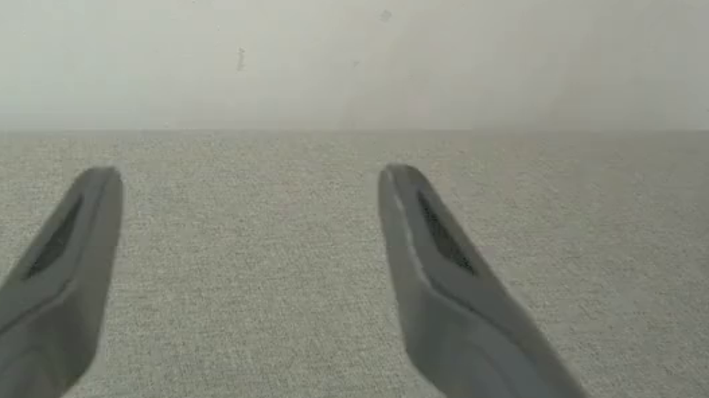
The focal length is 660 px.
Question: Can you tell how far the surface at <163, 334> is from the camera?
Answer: About 0.265 m

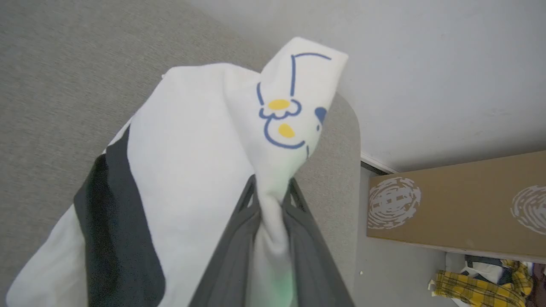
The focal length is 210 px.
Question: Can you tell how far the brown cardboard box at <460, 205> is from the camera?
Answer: About 0.565 m

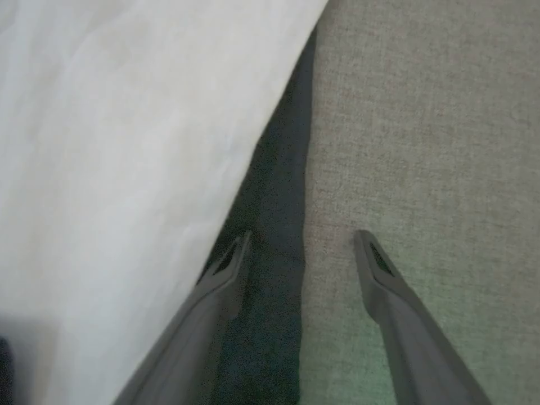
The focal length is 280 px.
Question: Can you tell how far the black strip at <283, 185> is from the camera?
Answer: About 0.099 m

